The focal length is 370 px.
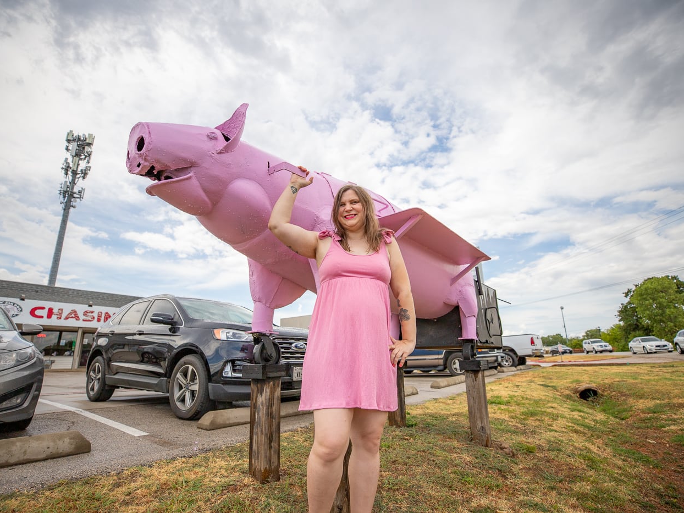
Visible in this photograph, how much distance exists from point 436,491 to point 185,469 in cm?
168

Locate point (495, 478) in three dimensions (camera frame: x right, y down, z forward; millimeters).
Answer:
(1143, 1653, 2793)

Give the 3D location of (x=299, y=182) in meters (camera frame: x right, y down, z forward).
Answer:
(-0.23, -0.40, 1.98)

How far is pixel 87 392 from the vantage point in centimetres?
571

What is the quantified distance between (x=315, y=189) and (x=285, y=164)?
0.36 meters

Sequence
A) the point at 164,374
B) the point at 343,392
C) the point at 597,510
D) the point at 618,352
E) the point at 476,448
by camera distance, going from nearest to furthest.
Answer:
the point at 343,392, the point at 597,510, the point at 476,448, the point at 164,374, the point at 618,352

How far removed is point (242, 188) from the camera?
2.13m

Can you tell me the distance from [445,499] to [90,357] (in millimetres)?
5769

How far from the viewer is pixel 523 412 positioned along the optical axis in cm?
538

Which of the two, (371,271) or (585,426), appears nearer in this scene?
(371,271)

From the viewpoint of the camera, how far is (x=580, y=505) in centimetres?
253

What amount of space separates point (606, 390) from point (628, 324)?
47.3 m

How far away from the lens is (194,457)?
276cm

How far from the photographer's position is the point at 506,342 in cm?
1637

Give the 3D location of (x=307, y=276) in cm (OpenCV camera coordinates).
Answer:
(-25, 14, 264)

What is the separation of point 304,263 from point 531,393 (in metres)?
6.66

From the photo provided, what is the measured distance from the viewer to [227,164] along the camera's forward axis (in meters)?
2.09

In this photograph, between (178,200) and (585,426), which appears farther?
(585,426)

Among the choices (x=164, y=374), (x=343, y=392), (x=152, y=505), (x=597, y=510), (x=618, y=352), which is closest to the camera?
(x=343, y=392)

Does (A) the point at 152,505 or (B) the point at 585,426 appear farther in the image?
(B) the point at 585,426

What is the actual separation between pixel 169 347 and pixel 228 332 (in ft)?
2.84

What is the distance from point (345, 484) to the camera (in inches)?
78.4

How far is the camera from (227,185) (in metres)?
2.09
